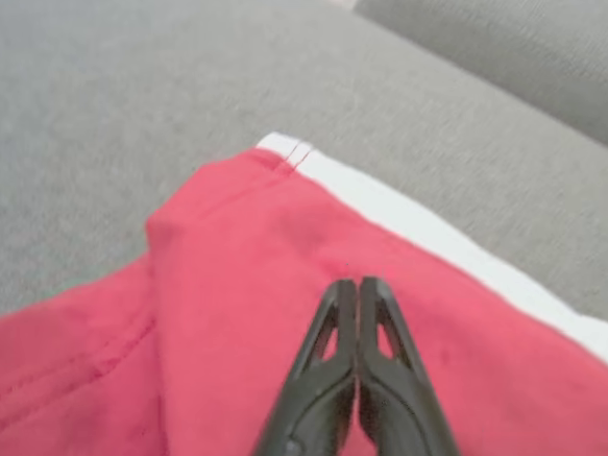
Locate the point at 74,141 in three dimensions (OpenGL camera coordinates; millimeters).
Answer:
(-113, 43, -268)

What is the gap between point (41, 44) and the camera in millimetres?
324

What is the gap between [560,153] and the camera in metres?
0.286

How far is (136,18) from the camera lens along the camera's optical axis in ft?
1.149

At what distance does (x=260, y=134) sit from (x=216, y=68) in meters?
0.069

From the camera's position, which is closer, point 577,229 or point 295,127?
point 577,229

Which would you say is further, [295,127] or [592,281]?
[295,127]

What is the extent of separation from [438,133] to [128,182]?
167mm

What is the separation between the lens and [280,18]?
1.208 feet

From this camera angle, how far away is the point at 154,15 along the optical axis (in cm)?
35.3

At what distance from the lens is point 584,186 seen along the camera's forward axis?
0.266 metres

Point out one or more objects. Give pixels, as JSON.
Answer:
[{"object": "red garment", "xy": [181, 393]}]

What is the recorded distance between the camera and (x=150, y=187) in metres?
0.247

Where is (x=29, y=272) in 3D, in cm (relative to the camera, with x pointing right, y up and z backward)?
(-10.9, -1.8, -21.4)

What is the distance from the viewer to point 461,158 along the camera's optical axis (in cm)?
27.5

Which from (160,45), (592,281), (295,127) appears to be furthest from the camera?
(160,45)

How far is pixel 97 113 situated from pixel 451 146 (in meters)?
0.190
